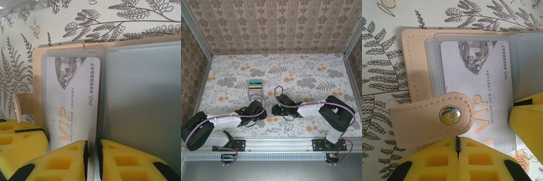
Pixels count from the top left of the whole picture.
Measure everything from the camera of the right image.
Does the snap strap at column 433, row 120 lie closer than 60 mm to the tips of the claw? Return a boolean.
true
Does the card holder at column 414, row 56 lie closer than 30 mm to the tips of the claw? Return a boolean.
false
